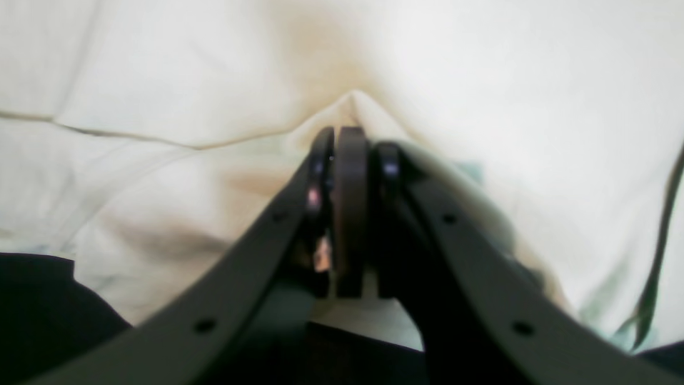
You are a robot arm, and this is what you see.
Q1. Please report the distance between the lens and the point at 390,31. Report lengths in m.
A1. Close to 0.149 m.

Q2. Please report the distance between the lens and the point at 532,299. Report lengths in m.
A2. Close to 0.062 m.

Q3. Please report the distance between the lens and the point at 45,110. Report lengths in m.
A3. Close to 0.190 m.

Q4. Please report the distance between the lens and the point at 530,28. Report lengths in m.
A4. Close to 0.144 m.

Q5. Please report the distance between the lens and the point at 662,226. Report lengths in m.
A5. Close to 0.151 m.

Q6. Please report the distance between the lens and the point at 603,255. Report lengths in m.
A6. Close to 0.152 m.

